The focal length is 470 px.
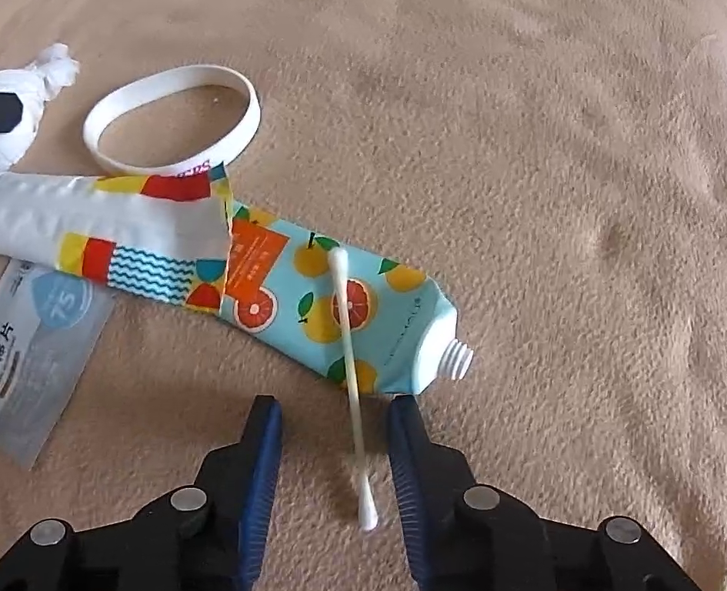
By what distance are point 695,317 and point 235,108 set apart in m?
0.184

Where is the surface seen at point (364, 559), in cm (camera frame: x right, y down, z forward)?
(0.1, 6.9, 11.1)

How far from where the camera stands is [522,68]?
0.557ft

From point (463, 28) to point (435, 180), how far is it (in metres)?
0.084

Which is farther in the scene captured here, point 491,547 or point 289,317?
point 289,317

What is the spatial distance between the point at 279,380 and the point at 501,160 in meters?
0.103

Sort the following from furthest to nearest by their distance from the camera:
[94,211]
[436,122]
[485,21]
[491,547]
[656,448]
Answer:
[485,21], [436,122], [94,211], [656,448], [491,547]

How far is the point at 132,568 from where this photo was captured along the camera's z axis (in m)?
0.059

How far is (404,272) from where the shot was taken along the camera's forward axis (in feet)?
0.424

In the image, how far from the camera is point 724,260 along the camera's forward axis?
0.140m

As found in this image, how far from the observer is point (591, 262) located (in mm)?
142

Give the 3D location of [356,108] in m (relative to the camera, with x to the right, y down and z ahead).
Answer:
(-0.002, -0.068, 0.164)

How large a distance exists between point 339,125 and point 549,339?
0.333ft

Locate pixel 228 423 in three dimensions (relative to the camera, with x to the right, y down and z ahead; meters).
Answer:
(-0.037, 0.036, 0.124)

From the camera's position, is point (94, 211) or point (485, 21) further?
point (485, 21)

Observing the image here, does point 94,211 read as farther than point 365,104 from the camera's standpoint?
No

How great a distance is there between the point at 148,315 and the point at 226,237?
3.8 centimetres

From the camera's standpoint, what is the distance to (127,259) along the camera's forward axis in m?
0.133

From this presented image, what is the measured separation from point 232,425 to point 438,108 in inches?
5.07

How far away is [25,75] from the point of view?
0.161m

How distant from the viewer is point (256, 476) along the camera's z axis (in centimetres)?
8.8

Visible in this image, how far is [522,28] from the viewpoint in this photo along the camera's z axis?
18.0 cm

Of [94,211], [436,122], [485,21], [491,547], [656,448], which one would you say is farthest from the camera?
[485,21]
